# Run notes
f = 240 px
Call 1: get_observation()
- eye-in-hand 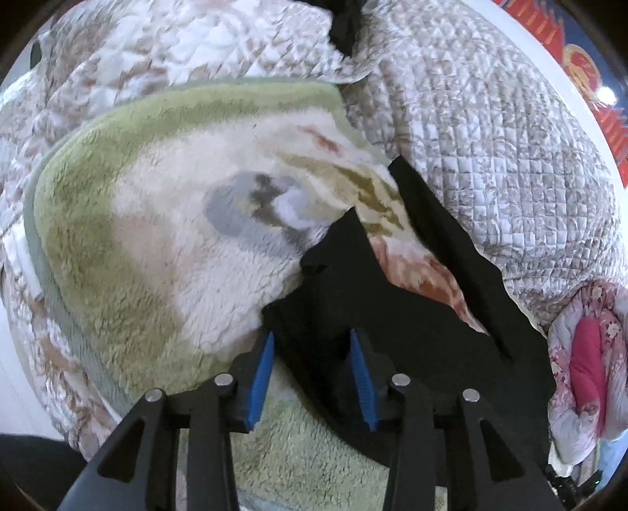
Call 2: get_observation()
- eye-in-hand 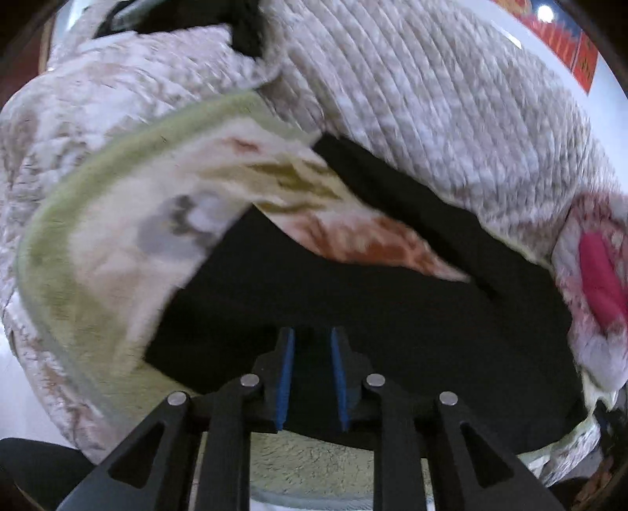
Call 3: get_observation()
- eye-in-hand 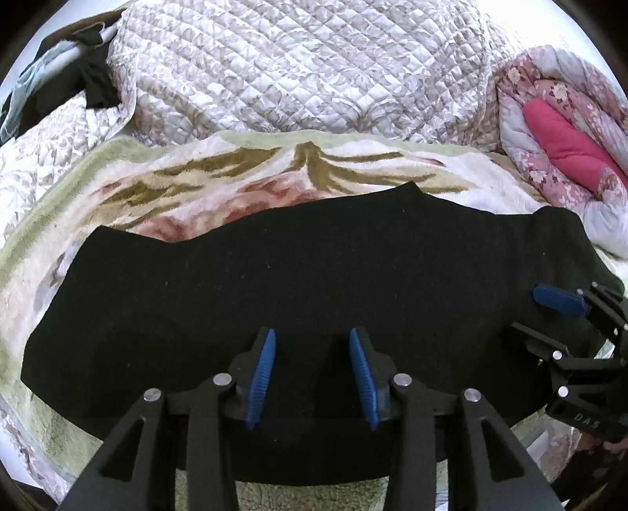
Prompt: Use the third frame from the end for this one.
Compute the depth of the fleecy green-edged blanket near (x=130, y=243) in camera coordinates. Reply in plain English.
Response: It's about 4.2in away.

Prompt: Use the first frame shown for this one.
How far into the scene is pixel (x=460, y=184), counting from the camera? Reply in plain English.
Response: 15.6in.

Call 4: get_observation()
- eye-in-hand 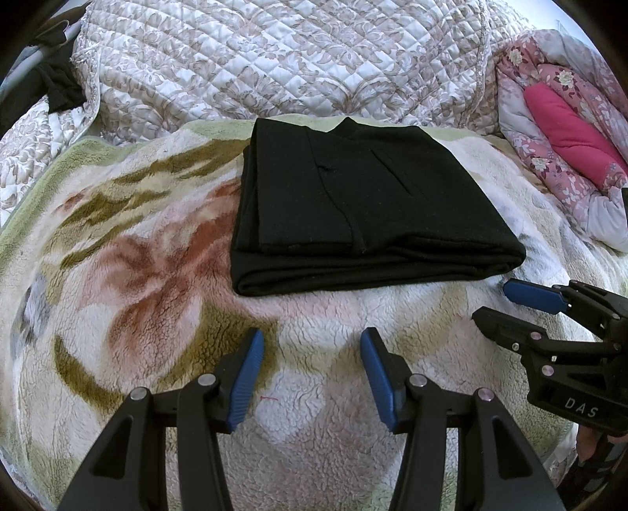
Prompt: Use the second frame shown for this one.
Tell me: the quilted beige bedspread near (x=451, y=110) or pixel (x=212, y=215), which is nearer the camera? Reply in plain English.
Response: Looks like pixel (x=212, y=215).

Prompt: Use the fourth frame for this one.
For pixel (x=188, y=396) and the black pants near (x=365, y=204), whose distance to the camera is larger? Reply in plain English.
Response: It's the black pants near (x=365, y=204).

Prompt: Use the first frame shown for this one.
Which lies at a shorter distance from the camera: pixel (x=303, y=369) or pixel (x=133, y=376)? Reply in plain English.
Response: Pixel (x=133, y=376) is closest.

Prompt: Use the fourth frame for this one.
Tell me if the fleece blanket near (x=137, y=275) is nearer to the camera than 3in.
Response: No.

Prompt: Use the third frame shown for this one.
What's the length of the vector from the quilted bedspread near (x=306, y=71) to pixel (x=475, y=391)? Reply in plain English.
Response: They're about 19.8in apart.

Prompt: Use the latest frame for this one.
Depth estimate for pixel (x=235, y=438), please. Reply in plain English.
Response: I'd estimate 3.5in.

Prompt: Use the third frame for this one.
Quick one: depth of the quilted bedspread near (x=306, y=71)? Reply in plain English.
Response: The depth is 13.3in.

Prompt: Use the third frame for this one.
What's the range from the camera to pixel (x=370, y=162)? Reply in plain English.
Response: About 11.9in.

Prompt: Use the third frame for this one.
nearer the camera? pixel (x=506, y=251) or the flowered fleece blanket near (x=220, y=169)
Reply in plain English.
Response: Pixel (x=506, y=251) is closer to the camera.

